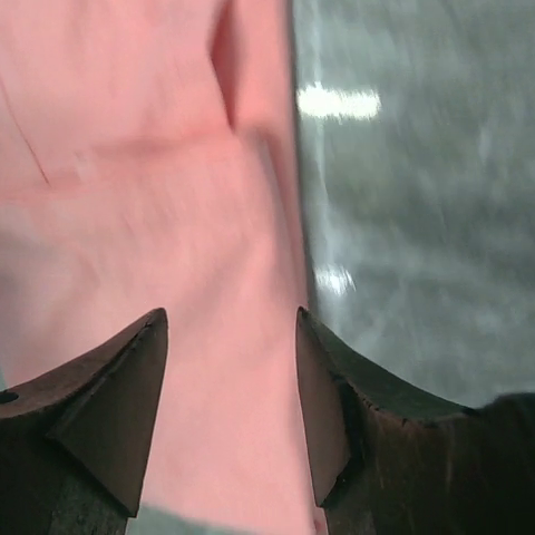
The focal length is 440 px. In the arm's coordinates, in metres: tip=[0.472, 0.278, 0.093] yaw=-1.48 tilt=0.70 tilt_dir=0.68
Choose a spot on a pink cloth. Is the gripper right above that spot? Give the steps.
Pink cloth: at (114, 134)
Spot straight below the gripper: (291, 269)
Error right in the image ≈ -0.099 m
Error up in the image ≈ 0.060 m
Image right, in the arm's axes = (cos(yaw), sin(yaw)) = (cos(-1.48), sin(-1.48)) = (0.091, -0.996)
Image up, in the arm's axes = (-sin(yaw), cos(yaw)) = (0.996, 0.091)
Move = error right × image right + error up × image up = -0.099 × (0.091, -0.996) + 0.060 × (0.996, 0.091) = (0.051, 0.104) m
New position = tip + move = (0.472, 0.278) + (0.051, 0.104) = (0.523, 0.382) m
Length of the move = √(0.051² + 0.104²) = 0.116 m
Lined up (within 0.02 m)? 0.116 ≥ 0.02, so no
